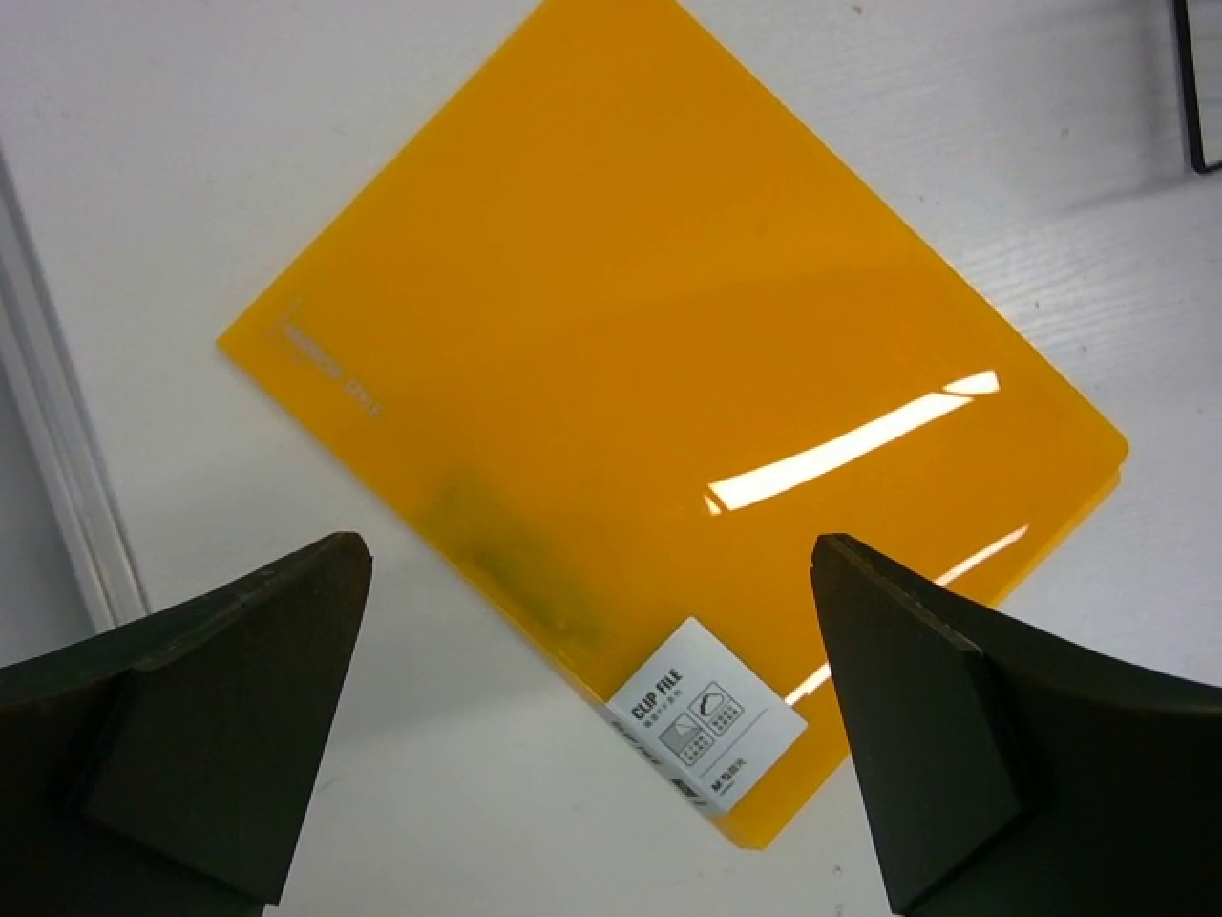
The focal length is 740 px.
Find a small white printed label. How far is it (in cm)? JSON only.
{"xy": [697, 715], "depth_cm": 31.9}
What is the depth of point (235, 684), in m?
0.10
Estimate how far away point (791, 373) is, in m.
0.31
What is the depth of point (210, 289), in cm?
32.4
